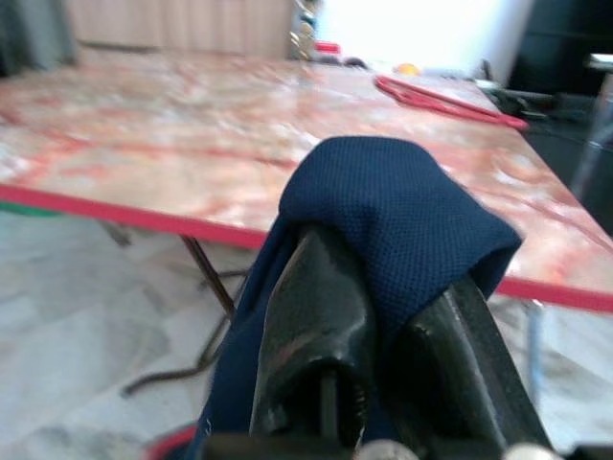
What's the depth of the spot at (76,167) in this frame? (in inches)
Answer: 13.5 in
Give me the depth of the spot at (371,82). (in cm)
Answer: 76.5 cm
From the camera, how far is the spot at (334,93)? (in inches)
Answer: 26.2 in
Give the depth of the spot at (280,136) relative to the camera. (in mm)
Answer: 445 mm
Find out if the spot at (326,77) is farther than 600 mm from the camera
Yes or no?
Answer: yes
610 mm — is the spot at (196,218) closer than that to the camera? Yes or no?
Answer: yes
